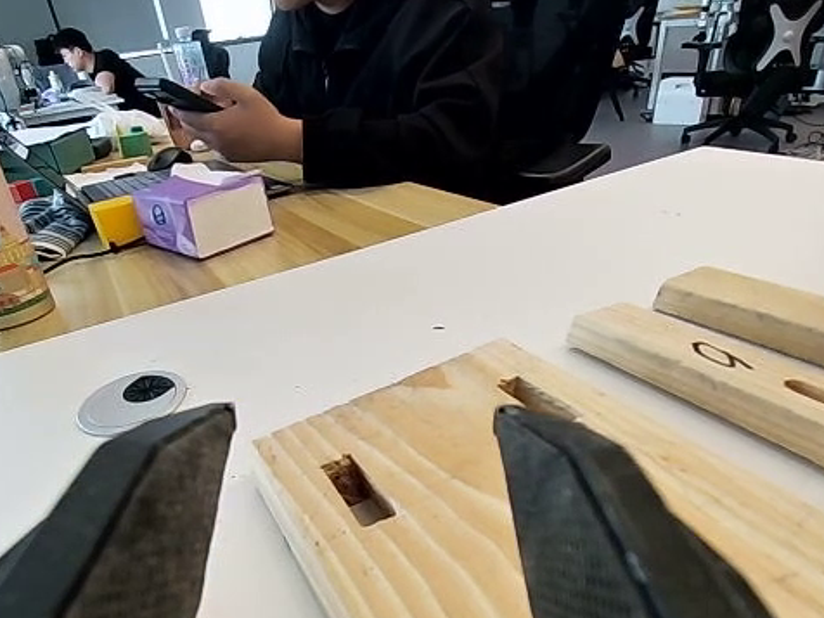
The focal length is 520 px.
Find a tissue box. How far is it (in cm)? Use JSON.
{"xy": [201, 215], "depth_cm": 51.5}
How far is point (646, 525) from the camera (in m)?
0.061
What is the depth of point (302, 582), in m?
0.187
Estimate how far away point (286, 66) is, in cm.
87.3
